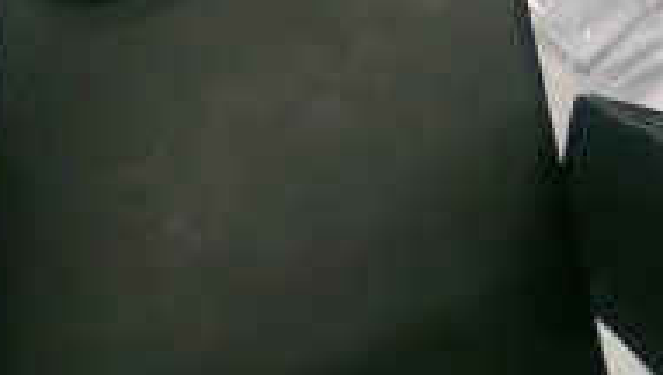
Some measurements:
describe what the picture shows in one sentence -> A blurry close-up of a large dark, faintly scuffed surface, with another dark object to its right and a clear plastic-looking item on a pale surface at the top right.
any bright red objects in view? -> No, none visible.
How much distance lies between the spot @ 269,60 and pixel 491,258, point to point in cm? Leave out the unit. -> 3.6
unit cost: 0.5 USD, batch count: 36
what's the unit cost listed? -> 0.5 USD
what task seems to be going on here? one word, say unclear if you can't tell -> Unclear
